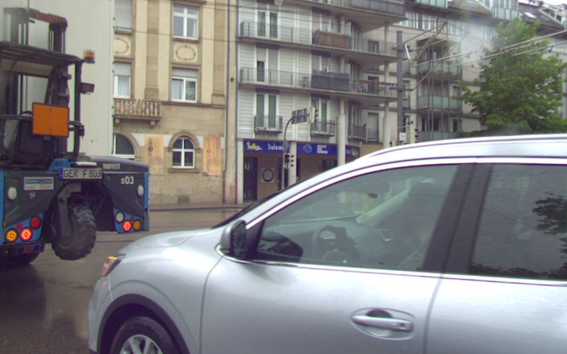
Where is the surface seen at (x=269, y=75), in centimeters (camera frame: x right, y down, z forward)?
(-89, -613, 3307)

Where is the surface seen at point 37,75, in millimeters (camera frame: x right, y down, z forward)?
(-2954, -1182, 6172)

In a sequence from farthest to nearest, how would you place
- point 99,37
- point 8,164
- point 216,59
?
point 216,59
point 99,37
point 8,164

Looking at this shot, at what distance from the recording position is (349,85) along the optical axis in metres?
35.4

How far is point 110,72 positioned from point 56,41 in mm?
915

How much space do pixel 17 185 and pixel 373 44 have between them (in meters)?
40.1

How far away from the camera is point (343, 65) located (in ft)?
118

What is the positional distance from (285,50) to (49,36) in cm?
2821

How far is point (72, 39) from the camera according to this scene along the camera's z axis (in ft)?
21.5

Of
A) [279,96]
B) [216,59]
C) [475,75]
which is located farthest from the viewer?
[475,75]

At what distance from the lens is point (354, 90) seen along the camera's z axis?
122ft

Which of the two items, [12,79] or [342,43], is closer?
[12,79]

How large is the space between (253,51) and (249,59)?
55cm

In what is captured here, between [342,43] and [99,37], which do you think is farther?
[342,43]

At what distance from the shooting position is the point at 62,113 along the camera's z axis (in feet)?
16.4

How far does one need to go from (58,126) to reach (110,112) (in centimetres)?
213

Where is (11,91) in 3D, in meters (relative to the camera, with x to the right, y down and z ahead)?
(-2.99, -0.91, 5.62)

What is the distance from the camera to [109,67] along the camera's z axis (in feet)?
22.9

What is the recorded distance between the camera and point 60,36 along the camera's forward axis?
6.16 meters

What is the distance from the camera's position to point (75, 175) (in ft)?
17.2

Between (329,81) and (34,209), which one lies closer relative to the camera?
(34,209)

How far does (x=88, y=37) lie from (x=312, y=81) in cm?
2786

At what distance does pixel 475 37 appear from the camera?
156 feet
